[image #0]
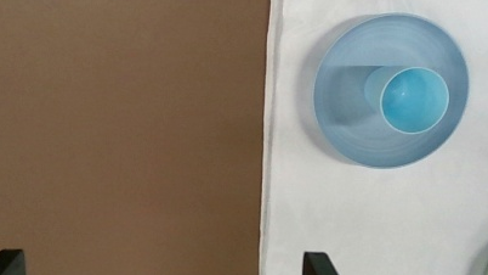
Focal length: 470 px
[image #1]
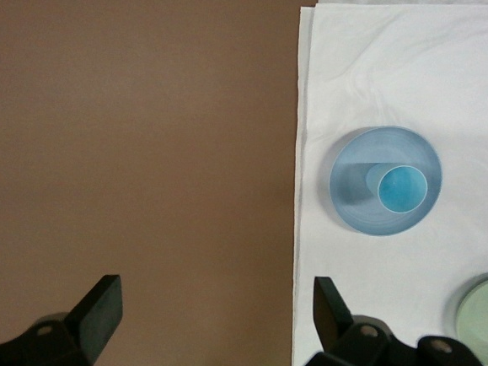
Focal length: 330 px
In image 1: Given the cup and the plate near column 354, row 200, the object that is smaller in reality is the cup.
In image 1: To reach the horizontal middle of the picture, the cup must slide left.
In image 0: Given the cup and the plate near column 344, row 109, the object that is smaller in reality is the cup.
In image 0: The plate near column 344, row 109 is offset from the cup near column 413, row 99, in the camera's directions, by 7.0 cm to the left, 1.2 cm down and 4.2 cm forward.
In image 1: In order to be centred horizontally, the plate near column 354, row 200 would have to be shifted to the left.
